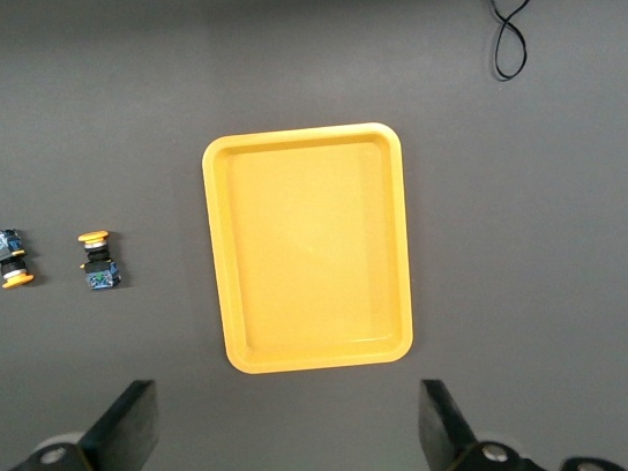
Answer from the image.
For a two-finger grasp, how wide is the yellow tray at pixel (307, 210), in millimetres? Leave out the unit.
264
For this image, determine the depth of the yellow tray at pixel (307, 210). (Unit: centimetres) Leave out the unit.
63.2
